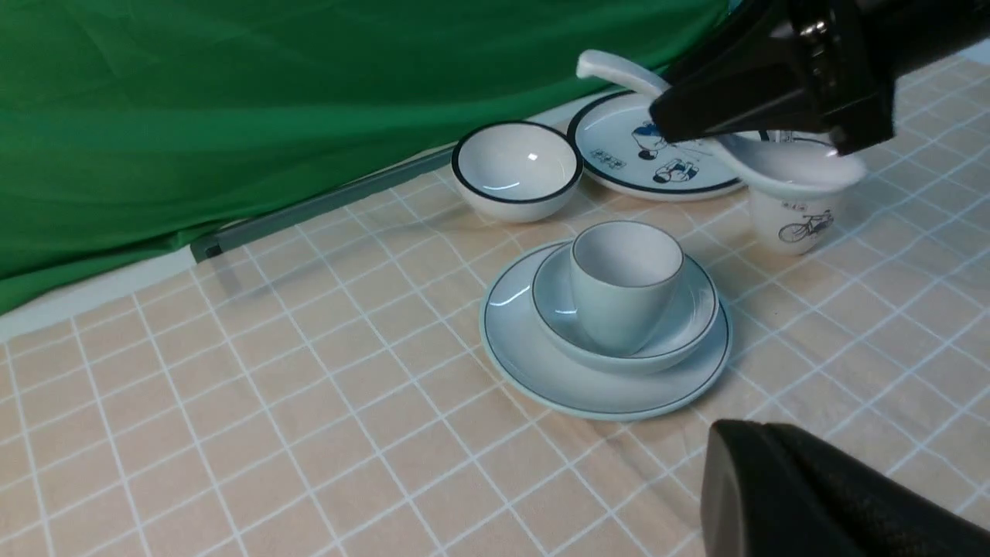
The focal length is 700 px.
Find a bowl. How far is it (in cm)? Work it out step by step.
Location: (517, 165)
Edges: (455, 176), (582, 167)
Span in the image = √((582 - 455)² + (176 - 167)²) = 127 px
True span ≈ 10.8 cm
Depth = focal length × true span / span in the image = 700 × 10.8 / 127 = 59.5 cm
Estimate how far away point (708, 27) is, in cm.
83.3
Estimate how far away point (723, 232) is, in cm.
60.2
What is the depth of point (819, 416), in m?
0.464
